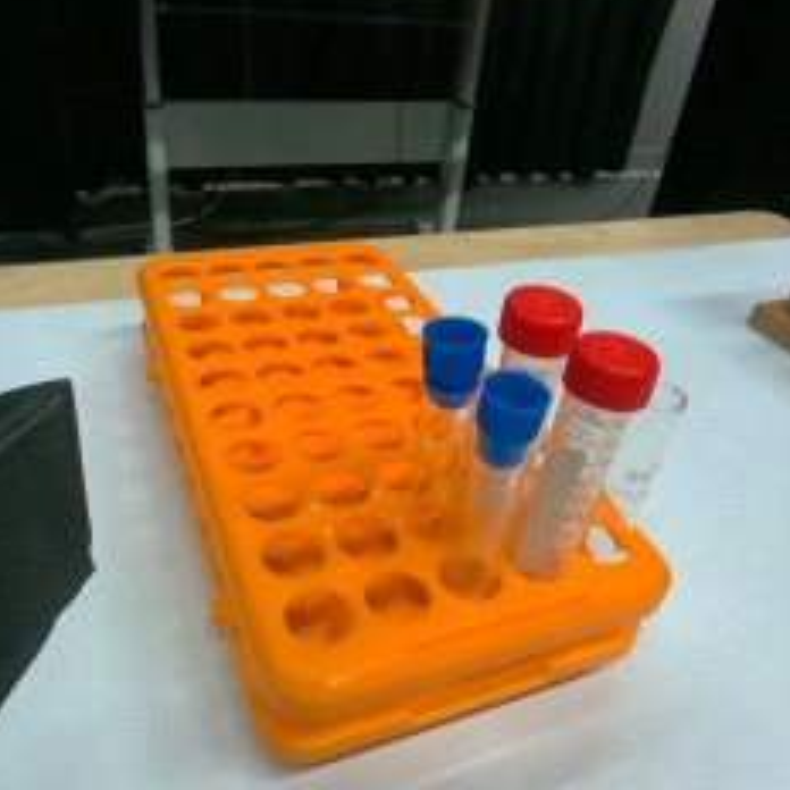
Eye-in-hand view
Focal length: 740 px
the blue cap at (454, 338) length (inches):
1
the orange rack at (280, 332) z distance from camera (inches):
12
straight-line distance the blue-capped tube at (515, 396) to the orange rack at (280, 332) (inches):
6
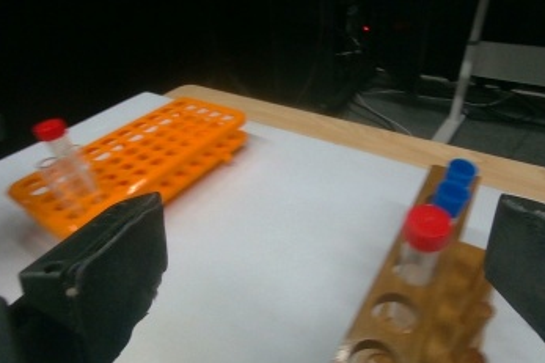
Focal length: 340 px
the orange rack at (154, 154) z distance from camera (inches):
15
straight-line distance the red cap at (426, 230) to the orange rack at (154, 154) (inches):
12
